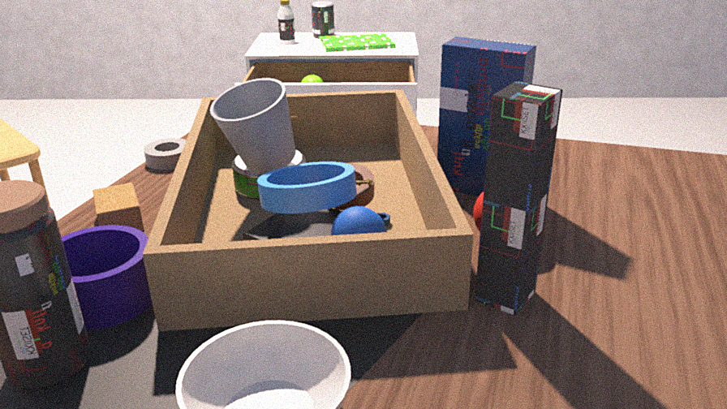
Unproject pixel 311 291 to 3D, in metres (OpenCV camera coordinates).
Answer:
(-0.043, 0.071, 0.530)

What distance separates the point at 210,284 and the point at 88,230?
5.94 inches

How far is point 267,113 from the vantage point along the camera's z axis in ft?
2.149

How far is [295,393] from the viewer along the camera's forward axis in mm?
463

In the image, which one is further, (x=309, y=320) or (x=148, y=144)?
(x=148, y=144)

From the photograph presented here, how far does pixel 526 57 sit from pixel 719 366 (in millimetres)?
332

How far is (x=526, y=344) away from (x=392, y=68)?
1.599 m

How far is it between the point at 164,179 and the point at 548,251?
1.507ft

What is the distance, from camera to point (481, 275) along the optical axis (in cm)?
55.0

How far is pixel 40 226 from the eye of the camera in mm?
431

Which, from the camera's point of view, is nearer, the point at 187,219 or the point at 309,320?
the point at 309,320

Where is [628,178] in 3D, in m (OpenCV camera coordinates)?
(0.319, -0.031, 0.779)

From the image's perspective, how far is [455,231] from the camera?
523 mm

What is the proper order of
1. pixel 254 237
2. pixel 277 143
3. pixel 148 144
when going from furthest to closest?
pixel 148 144
pixel 277 143
pixel 254 237

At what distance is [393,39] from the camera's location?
6.988 feet

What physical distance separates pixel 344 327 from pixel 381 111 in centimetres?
39.2

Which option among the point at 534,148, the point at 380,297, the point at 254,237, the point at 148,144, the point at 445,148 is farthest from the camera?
the point at 148,144

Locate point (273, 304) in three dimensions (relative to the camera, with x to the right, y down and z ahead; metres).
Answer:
(-0.074, 0.082, 0.532)

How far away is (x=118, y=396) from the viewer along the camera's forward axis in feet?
1.536

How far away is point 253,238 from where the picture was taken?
0.620 meters

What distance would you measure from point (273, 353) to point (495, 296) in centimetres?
19.5

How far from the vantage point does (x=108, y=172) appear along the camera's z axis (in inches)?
108.27

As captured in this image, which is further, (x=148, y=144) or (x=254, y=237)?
(x=148, y=144)
